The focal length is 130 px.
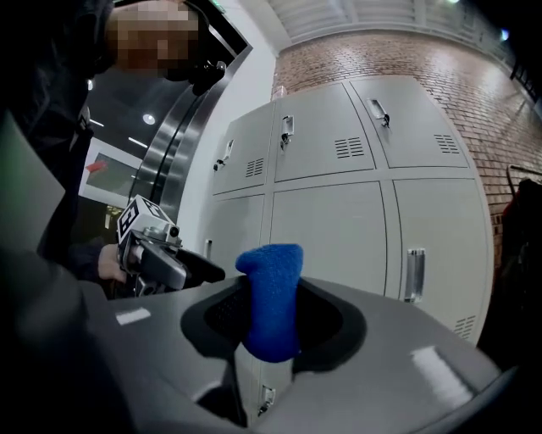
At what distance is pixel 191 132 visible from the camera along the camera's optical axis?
46.3 centimetres

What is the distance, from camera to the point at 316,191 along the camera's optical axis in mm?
296

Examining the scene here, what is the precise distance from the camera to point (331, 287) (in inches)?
3.01

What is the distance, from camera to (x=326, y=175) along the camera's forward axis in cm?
29.1

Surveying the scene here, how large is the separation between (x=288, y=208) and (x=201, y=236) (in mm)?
377

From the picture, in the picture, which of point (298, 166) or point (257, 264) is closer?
point (257, 264)

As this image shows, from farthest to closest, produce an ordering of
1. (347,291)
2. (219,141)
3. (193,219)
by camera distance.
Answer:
(219,141), (193,219), (347,291)

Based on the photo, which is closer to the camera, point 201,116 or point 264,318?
point 264,318

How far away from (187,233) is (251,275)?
491 millimetres

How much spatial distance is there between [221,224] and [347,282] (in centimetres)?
40.9

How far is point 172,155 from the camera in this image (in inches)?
18.17

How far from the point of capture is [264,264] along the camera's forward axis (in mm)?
86

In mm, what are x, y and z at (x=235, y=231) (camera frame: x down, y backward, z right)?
(54, -392, -113)

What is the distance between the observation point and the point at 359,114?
275 millimetres

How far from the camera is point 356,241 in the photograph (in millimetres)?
229

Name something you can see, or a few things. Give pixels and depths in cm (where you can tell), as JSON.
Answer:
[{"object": "brick wall", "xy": [474, 86]}, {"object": "locker doors", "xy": [326, 238], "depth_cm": 25.9}, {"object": "cloth", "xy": [271, 289], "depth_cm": 8.2}]

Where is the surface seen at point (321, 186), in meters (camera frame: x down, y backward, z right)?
(-0.069, -0.293, 0.120)

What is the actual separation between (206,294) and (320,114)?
0.510 metres
